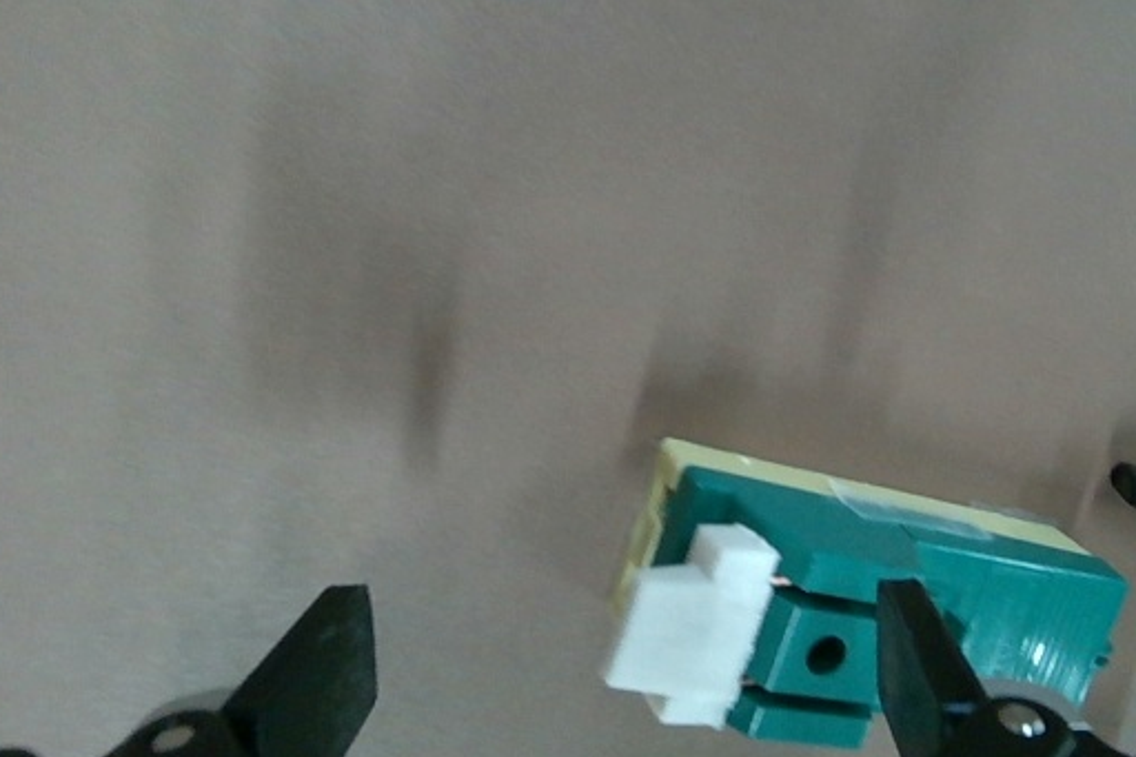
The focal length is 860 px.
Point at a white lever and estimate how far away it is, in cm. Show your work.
Location: (693, 627)
Endpoints: (658, 721), (724, 525)
Apparent span = √((724 − 658)² + (721 − 525)²) = 207 px
Physical span ≈ 4.0 cm
Depth = focal length × physical span / apparent span = 860 × 4.0 / 207 = 16.6 cm
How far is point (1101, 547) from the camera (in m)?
0.244
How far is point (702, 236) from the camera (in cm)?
19.3
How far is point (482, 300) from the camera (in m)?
0.182
